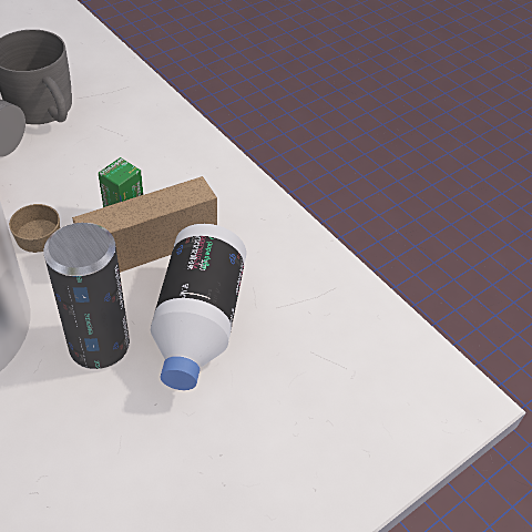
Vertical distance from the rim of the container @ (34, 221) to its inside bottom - 0.7 inches
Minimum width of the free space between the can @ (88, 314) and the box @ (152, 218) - 1.8 inches
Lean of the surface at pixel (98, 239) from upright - 90°
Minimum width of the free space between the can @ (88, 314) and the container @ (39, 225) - 3.9 inches
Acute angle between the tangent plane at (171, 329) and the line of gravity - 45°
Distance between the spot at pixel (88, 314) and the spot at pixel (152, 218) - 5.3 inches
